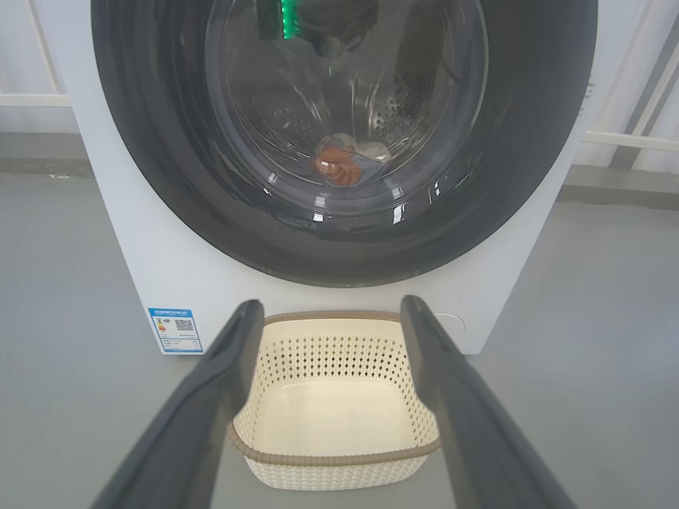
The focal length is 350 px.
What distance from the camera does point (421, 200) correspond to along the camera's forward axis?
0.425 m

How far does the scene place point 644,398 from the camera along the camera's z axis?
578mm

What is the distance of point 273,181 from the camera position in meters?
0.412

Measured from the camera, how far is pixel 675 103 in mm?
976

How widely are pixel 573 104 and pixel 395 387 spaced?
0.461 m

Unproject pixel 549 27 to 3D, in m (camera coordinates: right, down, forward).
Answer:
(0.187, -0.202, 0.290)

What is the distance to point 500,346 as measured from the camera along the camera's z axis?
2.144ft

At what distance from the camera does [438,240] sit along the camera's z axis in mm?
414

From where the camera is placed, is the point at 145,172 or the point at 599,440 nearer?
the point at 145,172

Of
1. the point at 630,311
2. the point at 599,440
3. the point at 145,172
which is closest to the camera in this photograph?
the point at 145,172

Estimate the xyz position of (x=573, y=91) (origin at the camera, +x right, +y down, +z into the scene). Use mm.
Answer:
(240, -167, 337)

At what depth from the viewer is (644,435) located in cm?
52.1

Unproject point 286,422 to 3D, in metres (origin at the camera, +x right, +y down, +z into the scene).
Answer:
(-0.079, 0.252, 0.519)

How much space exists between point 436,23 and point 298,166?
0.214 m

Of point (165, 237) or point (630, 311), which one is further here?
point (630, 311)

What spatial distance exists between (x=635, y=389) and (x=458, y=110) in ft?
1.978

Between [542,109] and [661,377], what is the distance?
1.992 feet

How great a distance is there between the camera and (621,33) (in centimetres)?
32.4

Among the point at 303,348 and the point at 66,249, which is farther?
the point at 66,249

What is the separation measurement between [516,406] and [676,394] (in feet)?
1.045

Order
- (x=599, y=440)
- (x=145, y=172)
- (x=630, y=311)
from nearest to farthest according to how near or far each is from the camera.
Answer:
1. (x=145, y=172)
2. (x=599, y=440)
3. (x=630, y=311)

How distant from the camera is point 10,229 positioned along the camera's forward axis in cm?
79.4

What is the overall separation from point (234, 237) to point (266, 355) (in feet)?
0.683
